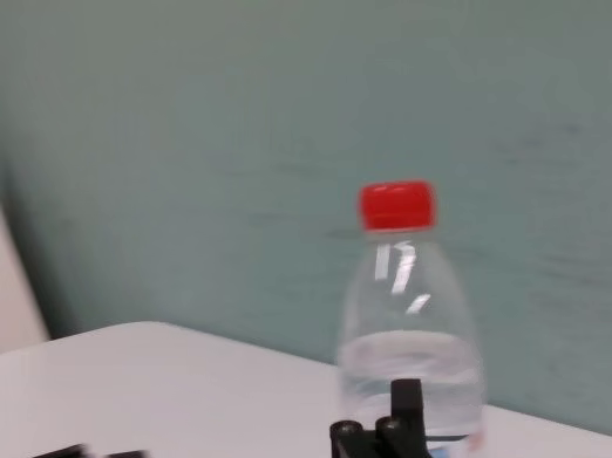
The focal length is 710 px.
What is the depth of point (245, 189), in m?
0.799
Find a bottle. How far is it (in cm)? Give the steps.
Position in the image: (403, 341)
Edge pixels: (339, 339), (472, 320)
Size in pixels = √((472 − 339)² + (339 − 320)²) = 134 px
Actual size ≈ 5.8 cm
Depth = focal length × actual size ÷ size in pixels = 710 × 5.8 ÷ 134 = 30.7 cm
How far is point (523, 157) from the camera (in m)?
0.567
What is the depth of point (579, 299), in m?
0.563
